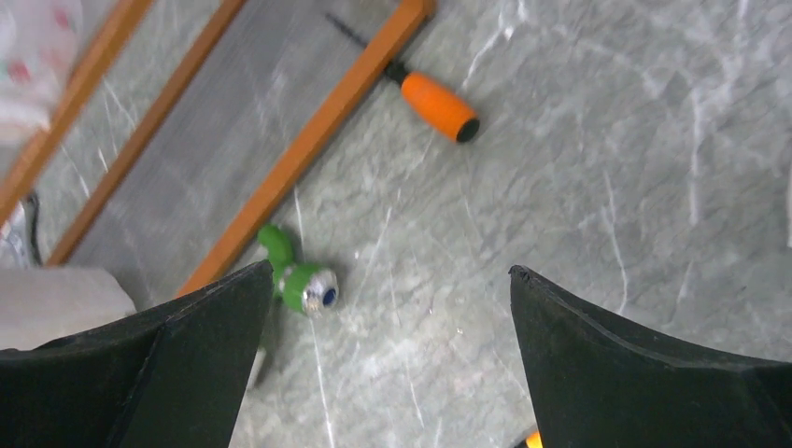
1. How far in front of the tool tip does the orange-handled screwdriver seen at 444,111 sit along the gripper's axis, ignoring sideways offset (cm)?
15.6
2. How far must I translate sideways so my jaws align with the orange-handled screwdriver seen at 444,111 (cm)?
3.3 to the right
